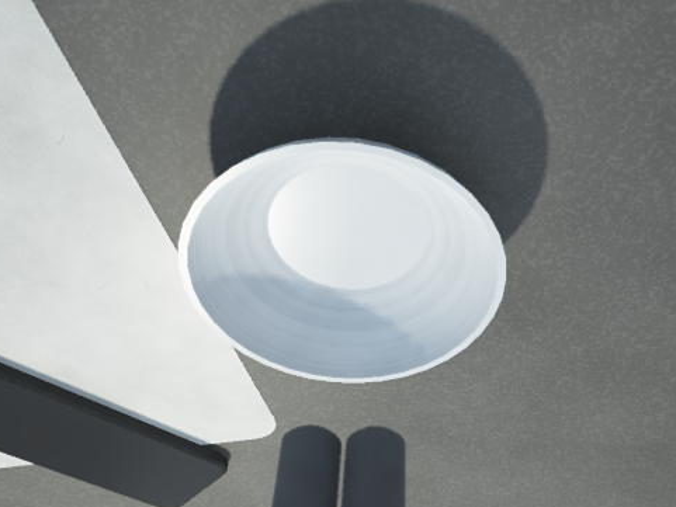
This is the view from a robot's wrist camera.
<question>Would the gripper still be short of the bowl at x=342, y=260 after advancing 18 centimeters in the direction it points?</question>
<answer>No.</answer>
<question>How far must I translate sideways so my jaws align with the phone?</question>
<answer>Left: 16.6 centimeters.</answer>
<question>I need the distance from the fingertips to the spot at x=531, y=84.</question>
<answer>About 15.5 centimeters.</answer>
